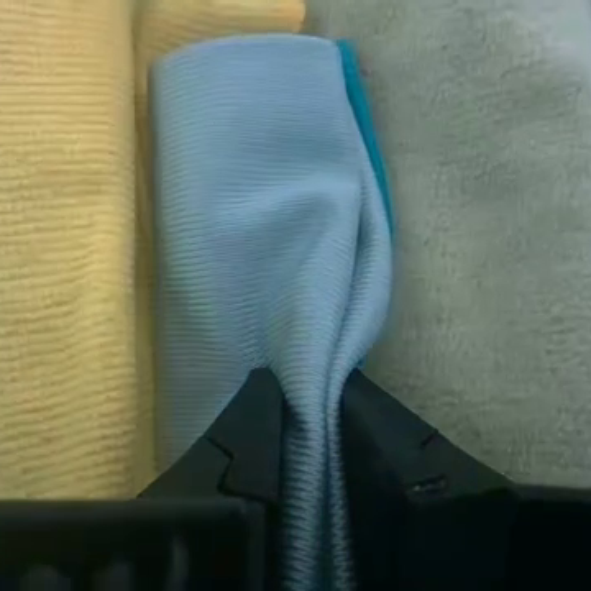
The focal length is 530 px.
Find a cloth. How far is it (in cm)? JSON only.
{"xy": [271, 219], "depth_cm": 10.7}
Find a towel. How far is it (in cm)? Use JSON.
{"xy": [20, 64], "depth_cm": 11.1}
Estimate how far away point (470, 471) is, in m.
0.065
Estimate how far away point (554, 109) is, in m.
0.110
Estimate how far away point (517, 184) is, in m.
0.110
